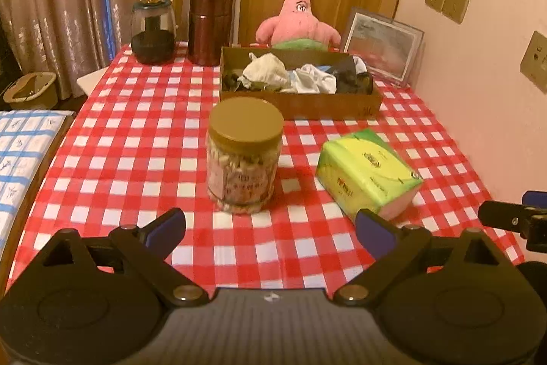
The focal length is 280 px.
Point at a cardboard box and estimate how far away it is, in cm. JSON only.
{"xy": [361, 172], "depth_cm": 36.1}
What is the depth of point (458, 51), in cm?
55.5
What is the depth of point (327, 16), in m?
0.808
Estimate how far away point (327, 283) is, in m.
0.320
